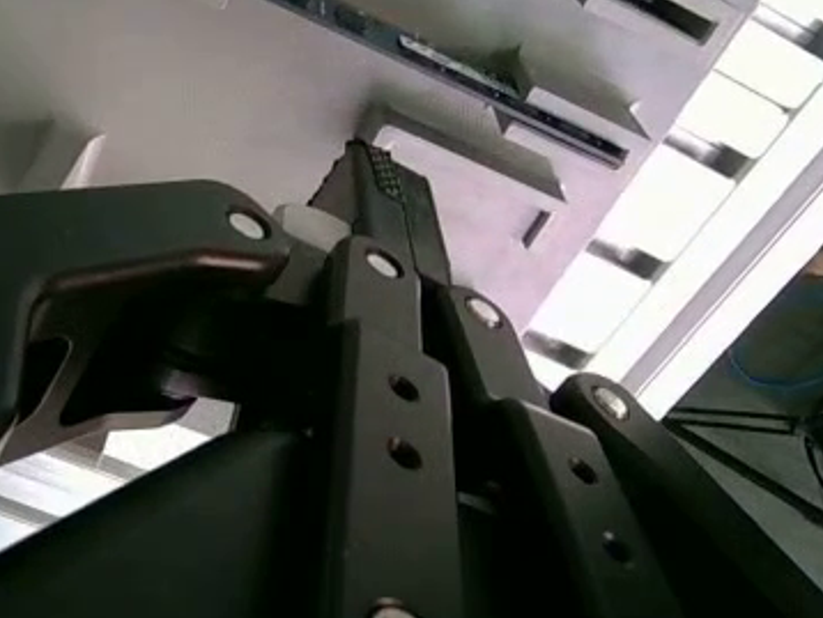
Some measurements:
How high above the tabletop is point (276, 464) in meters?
0.175 m

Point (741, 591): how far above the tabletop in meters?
0.174 m

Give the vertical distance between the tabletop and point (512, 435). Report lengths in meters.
0.164 m

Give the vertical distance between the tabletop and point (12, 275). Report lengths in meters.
0.166 m

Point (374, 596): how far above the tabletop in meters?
0.195 m

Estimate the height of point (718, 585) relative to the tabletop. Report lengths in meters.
0.172 m

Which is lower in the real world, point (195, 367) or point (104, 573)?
point (195, 367)

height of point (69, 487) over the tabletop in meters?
0.000 m

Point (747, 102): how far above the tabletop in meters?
0.000 m

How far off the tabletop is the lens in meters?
0.240 m

